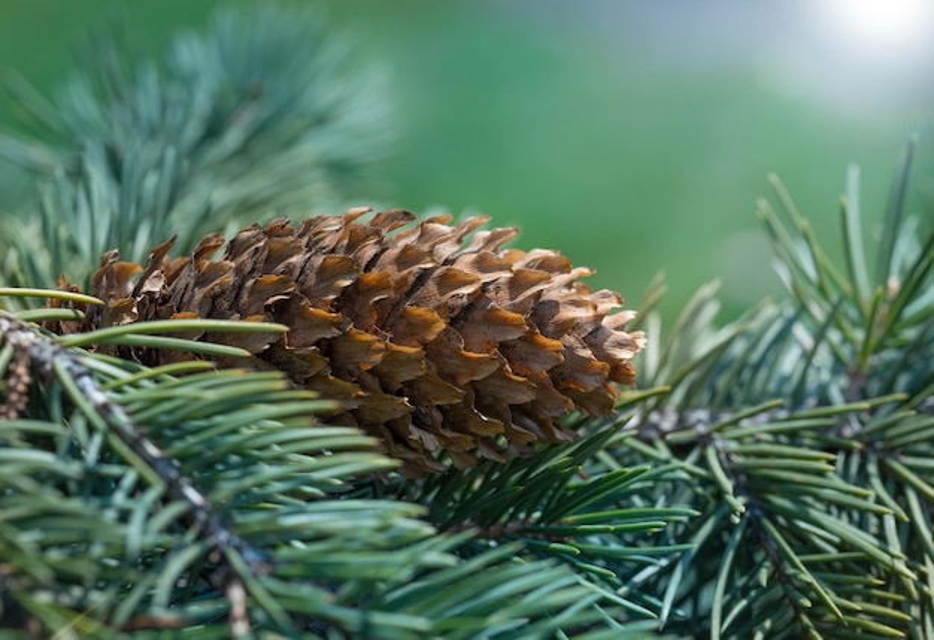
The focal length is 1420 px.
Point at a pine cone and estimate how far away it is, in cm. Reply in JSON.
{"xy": [400, 325], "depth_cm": 22.0}
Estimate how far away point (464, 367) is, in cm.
21.9
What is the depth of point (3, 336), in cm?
20.0
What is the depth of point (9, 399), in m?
0.189
